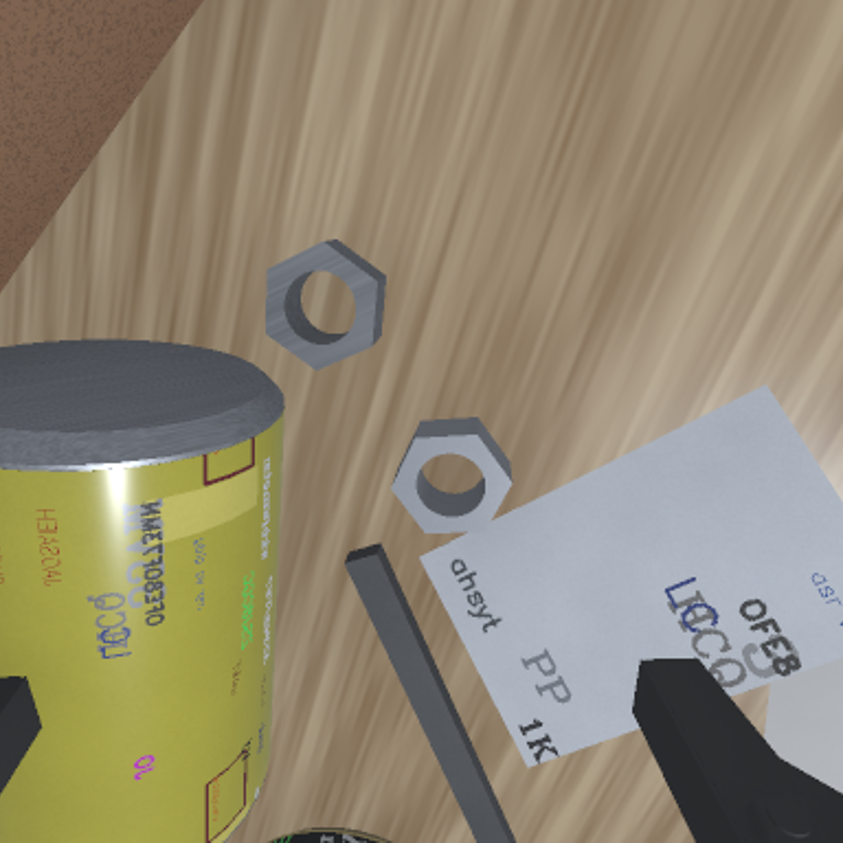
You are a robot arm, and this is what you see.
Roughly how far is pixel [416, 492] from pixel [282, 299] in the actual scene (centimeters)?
about 5.6 cm
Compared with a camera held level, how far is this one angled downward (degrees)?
about 71 deg
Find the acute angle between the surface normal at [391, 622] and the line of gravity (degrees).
about 1 deg
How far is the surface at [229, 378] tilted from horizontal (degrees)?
about 90 deg
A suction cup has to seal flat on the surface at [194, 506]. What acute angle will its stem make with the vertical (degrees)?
about 52 deg
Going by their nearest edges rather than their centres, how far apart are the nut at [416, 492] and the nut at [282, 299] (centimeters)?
about 2.4 cm
